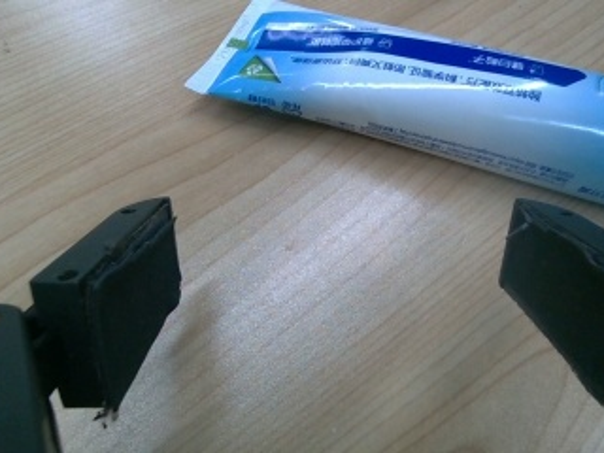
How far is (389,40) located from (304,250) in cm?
7.6

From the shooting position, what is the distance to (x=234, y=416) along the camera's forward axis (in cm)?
10.8

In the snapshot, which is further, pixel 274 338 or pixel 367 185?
pixel 367 185

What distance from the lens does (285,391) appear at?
11.1 cm

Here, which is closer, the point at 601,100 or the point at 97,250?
the point at 97,250

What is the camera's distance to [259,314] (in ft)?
0.39

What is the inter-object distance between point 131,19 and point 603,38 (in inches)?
8.19

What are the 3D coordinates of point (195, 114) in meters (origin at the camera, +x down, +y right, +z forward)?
(-0.041, -0.039, 0.152)

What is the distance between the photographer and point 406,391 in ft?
0.37

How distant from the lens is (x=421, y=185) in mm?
141

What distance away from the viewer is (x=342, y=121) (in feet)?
0.45

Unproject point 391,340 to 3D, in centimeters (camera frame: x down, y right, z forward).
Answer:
(3.3, 2.6, 11.8)

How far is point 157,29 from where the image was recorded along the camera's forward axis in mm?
171

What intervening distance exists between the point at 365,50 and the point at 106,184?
0.317 ft

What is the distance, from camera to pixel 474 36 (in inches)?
6.95

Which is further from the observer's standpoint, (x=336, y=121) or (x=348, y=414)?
(x=336, y=121)

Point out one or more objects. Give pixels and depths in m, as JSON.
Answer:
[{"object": "tube", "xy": [484, 104], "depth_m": 0.122}]

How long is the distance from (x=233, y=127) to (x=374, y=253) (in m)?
0.07
